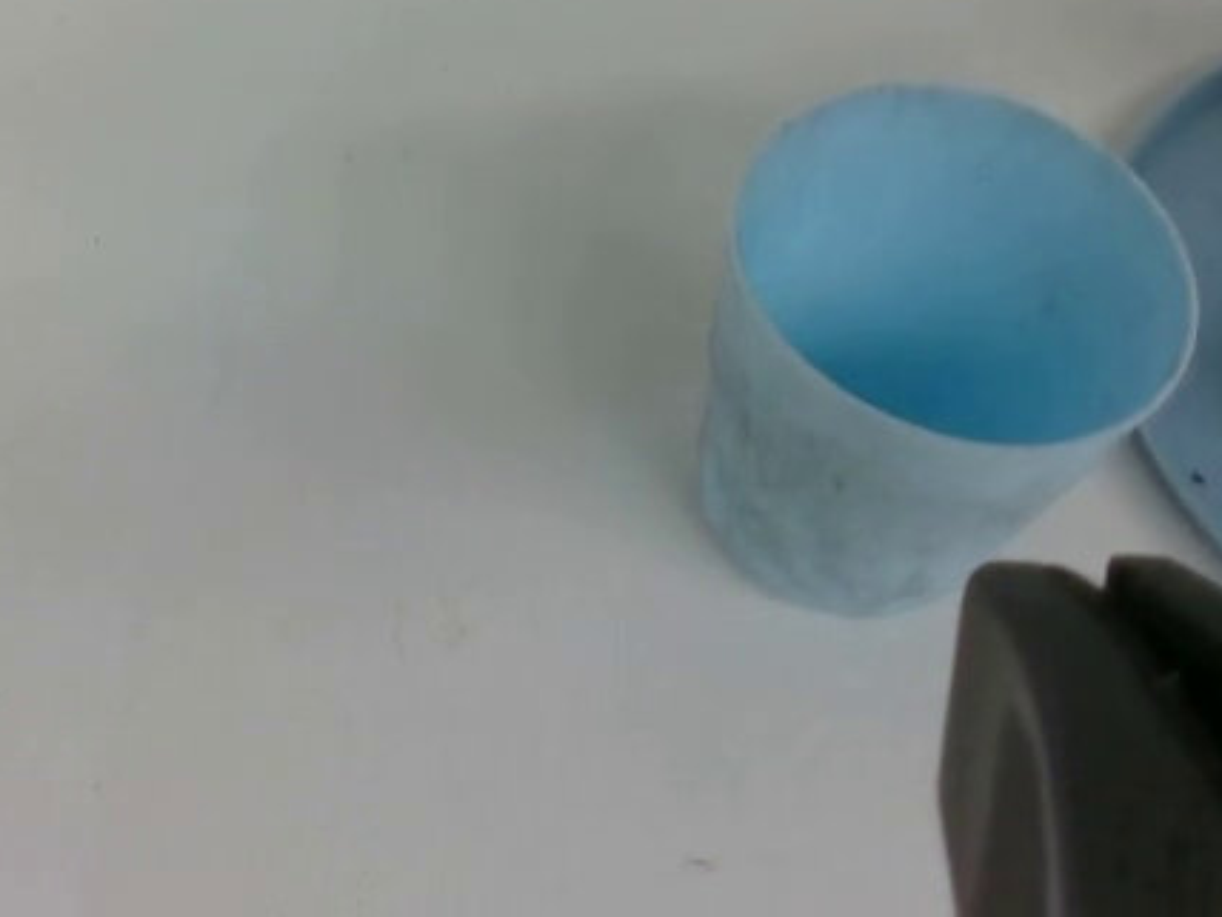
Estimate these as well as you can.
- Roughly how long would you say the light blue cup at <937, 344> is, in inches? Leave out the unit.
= 4.3
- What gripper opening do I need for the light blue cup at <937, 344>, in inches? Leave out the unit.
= 3.0
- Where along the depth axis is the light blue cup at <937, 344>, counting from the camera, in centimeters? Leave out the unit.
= 35.6
